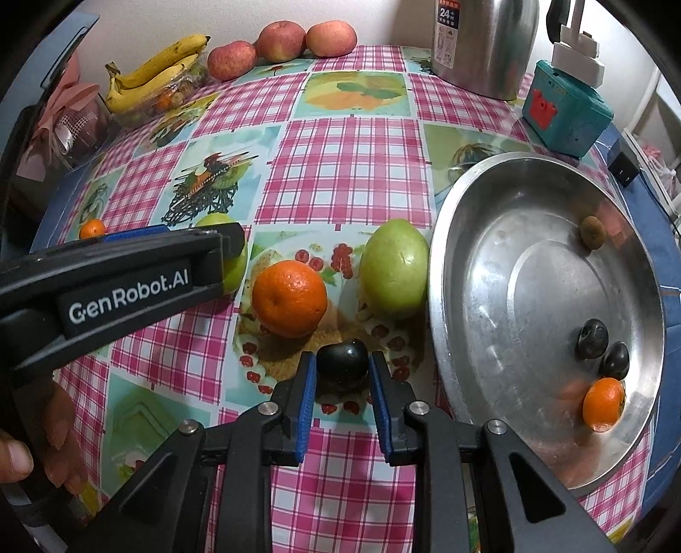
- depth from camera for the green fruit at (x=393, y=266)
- 11.6 cm
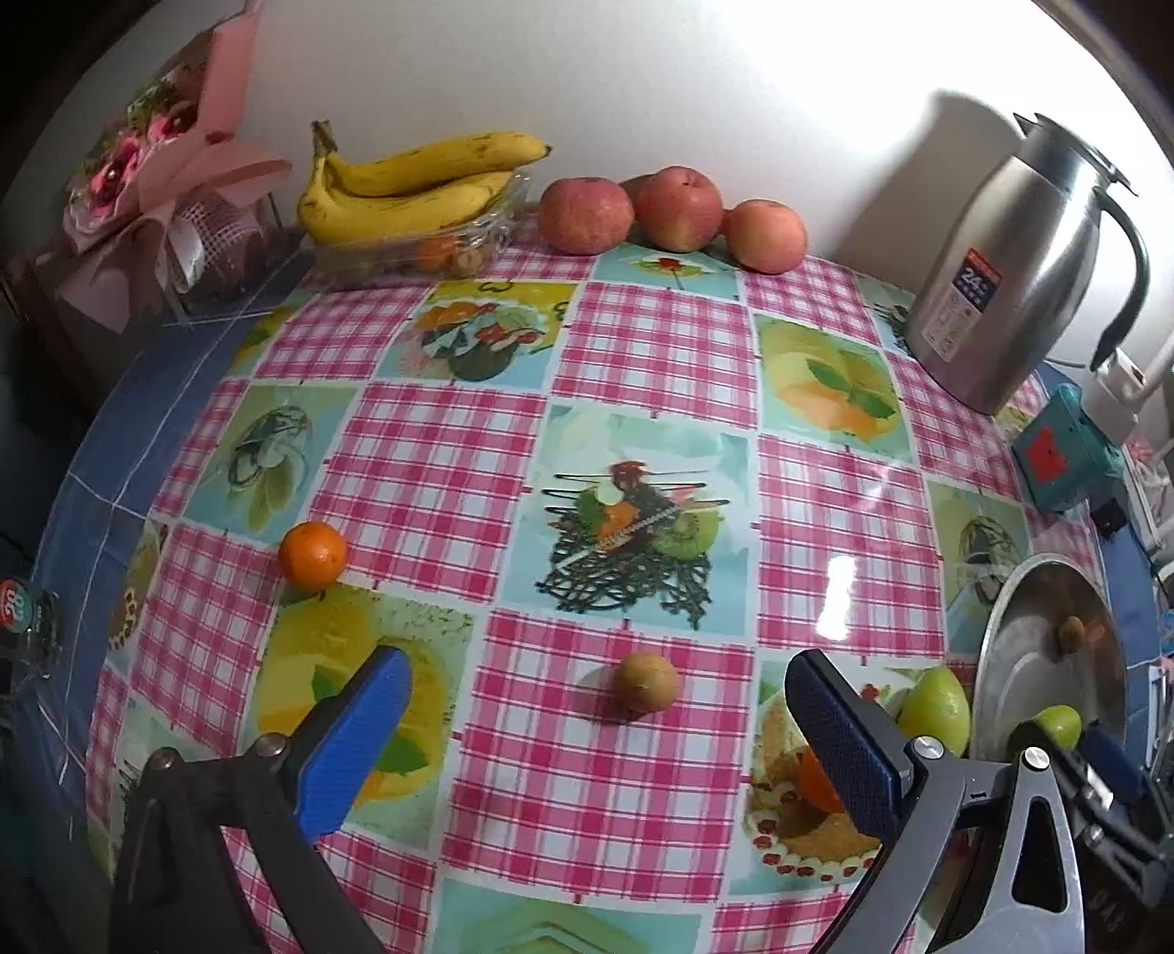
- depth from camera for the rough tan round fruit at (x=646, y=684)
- 16.6 cm
